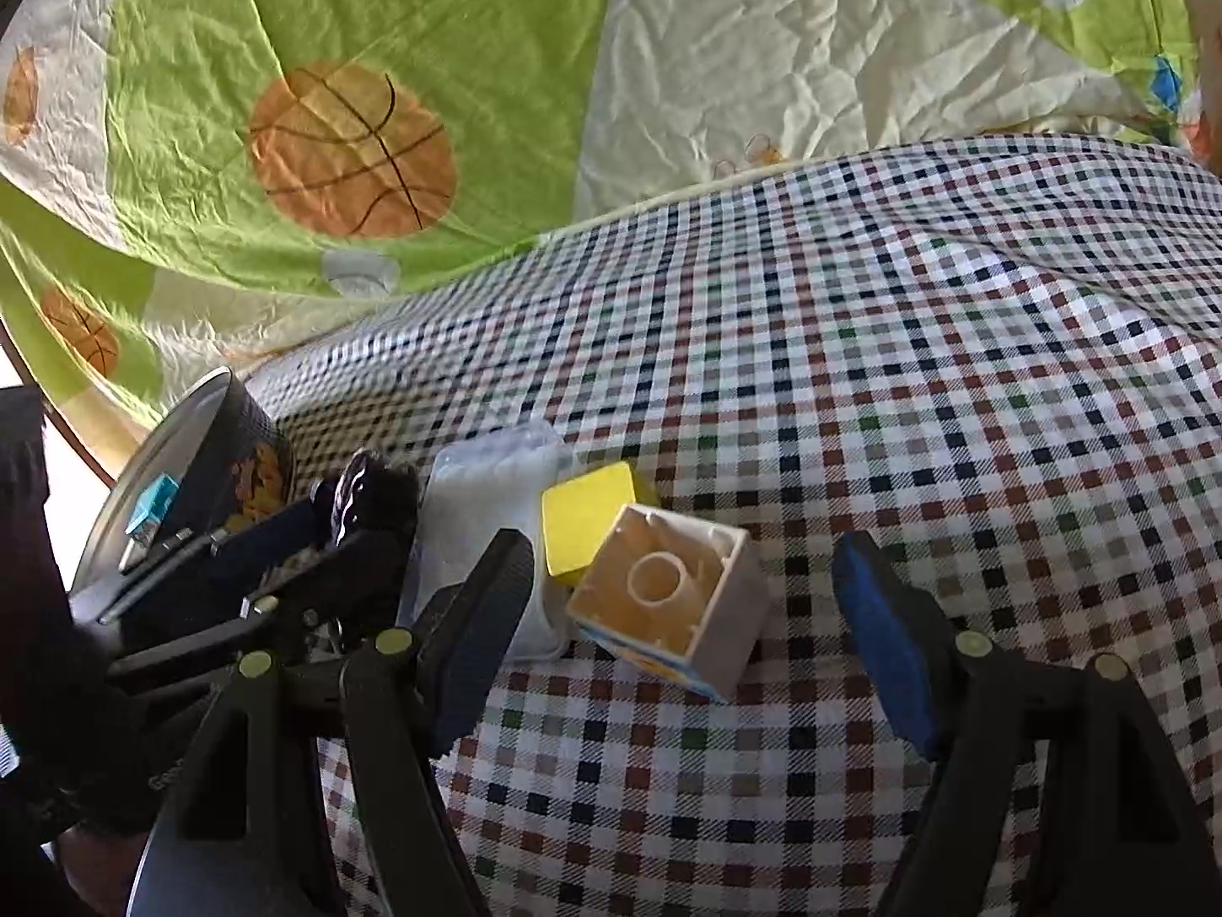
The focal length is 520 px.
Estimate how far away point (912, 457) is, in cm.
15.1
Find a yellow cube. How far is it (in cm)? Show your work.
Pixel: (583, 507)
Endpoints: (546, 552), (632, 469)
Size in the image = √((632 − 546)² + (552 − 469)²) = 120 px
True size ≈ 3.4 cm
Depth = focal length × true size ÷ size in the image = 520 × 3.4 ÷ 120 = 14.7 cm
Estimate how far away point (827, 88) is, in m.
0.26
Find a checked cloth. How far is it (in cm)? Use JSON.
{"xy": [1037, 363], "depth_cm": 15.9}
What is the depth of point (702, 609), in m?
0.10
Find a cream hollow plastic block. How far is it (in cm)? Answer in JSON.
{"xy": [672, 595], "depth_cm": 10.2}
